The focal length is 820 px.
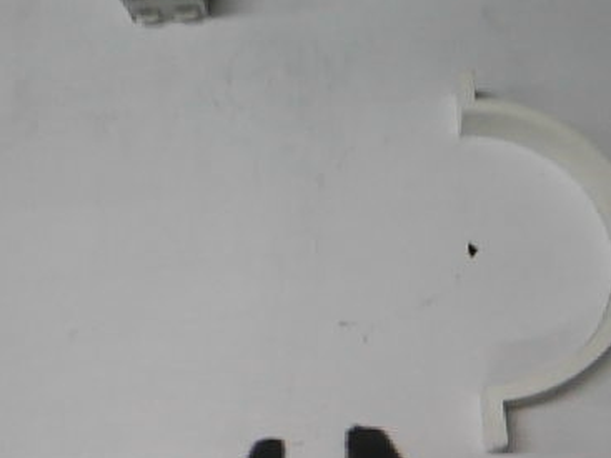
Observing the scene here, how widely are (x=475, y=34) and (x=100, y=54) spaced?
0.17 metres

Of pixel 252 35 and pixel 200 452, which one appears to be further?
pixel 252 35

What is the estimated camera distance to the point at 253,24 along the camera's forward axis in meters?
0.37

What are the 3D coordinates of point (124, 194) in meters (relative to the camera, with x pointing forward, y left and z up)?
(0.346, 0.076, 0.015)

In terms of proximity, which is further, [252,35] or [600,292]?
[252,35]

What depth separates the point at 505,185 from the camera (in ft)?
1.08

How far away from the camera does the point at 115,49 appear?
0.38 m

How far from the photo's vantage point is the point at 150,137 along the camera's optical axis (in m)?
0.35

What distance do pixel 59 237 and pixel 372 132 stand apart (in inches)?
5.40

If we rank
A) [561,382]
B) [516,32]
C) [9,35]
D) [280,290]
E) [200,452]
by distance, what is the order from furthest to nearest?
[9,35], [516,32], [280,290], [200,452], [561,382]

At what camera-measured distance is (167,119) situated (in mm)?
358

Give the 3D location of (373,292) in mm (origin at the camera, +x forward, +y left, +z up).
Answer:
(319, -27, -25)

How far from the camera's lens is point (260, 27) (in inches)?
14.64

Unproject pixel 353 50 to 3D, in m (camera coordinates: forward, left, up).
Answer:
(0.362, -0.021, 0.077)

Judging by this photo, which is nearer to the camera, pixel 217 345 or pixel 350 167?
pixel 217 345

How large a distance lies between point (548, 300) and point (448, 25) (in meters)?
0.13

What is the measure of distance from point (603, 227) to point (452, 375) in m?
0.08

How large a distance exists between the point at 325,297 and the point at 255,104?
0.09 m

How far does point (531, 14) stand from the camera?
1.182 feet

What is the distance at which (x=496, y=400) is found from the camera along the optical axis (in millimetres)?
287

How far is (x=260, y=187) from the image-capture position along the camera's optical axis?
341 millimetres

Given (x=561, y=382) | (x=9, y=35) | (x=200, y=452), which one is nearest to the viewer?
(x=561, y=382)

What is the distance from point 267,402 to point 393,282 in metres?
0.07
